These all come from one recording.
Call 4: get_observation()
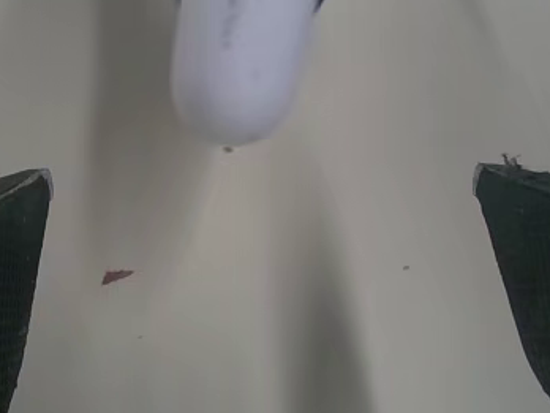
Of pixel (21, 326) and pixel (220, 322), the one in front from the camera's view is pixel (21, 326).
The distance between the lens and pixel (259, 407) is 137 mm.
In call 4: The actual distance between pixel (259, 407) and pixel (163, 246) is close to 42 mm.
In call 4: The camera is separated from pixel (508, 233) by 95 mm.
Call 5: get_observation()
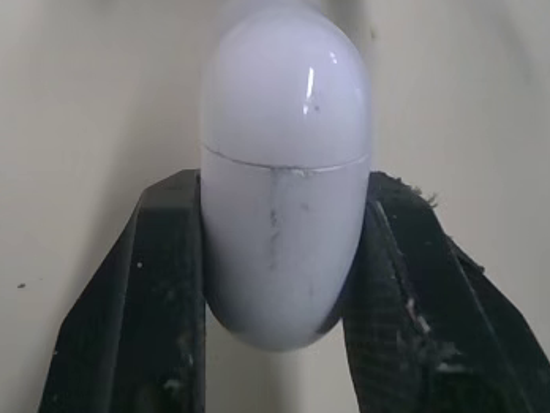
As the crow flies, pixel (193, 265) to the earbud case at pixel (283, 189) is 13 mm.
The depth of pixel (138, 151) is 146 mm.
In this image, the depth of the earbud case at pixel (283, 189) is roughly 69 mm.
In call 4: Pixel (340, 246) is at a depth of 158 mm.
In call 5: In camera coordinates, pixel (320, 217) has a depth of 71 mm.
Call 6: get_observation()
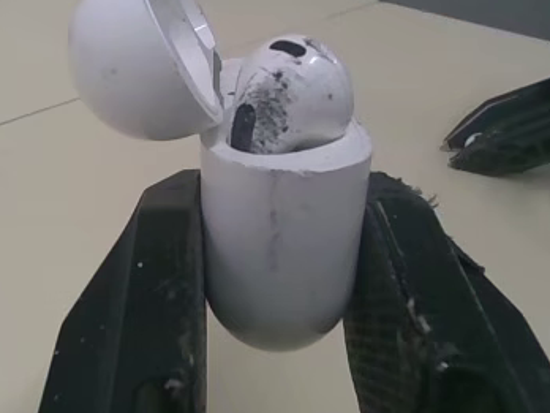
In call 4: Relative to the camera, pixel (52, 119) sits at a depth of 155 mm.
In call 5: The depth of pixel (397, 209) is 77 mm.
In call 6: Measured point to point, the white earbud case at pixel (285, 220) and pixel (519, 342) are 27 mm apart.
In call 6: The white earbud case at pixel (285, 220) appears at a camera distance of 71 mm.
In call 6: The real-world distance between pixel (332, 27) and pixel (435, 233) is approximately 515 mm.
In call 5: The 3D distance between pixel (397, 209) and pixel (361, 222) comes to 5 mm.
